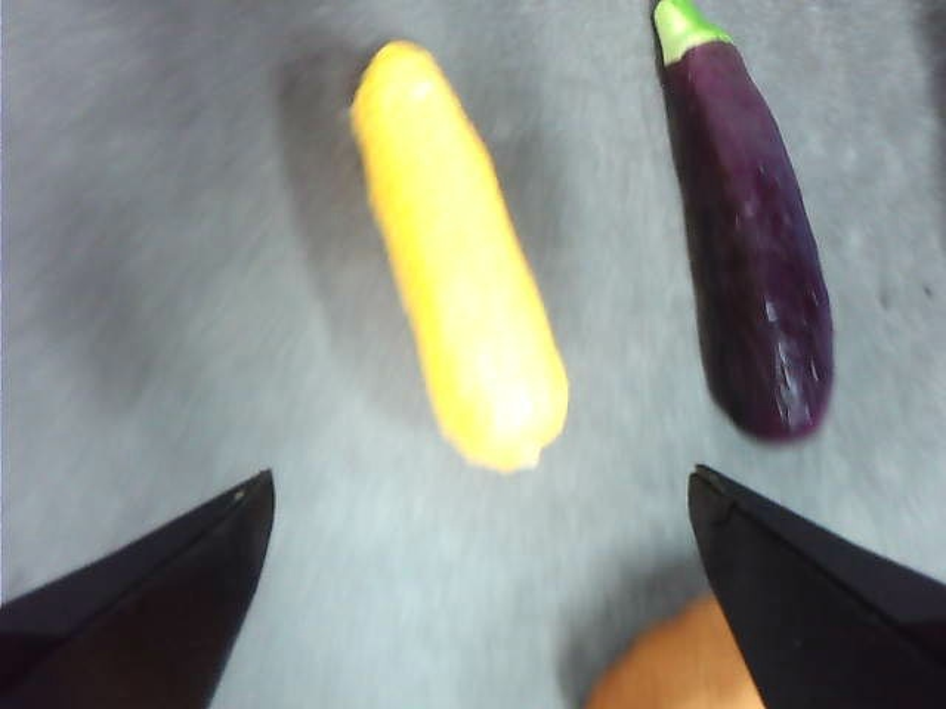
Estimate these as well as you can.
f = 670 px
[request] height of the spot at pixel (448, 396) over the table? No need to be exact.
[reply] Roughly 3 cm.
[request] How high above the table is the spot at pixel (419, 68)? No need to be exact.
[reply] Roughly 3 cm.
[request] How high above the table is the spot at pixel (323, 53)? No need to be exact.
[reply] Roughly 0 cm.
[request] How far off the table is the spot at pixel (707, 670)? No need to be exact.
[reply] Roughly 4 cm.
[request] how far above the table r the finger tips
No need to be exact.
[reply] Roughly 11 cm.
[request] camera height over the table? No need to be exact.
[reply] Roughly 23 cm.
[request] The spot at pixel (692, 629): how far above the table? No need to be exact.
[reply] Roughly 3 cm.
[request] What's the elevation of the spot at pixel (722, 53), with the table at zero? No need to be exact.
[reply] Roughly 2 cm.
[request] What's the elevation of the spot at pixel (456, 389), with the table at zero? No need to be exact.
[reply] Roughly 3 cm.
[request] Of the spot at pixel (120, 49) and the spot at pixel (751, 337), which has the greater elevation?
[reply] The spot at pixel (751, 337).
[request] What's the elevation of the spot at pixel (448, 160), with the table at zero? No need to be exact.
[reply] Roughly 3 cm.
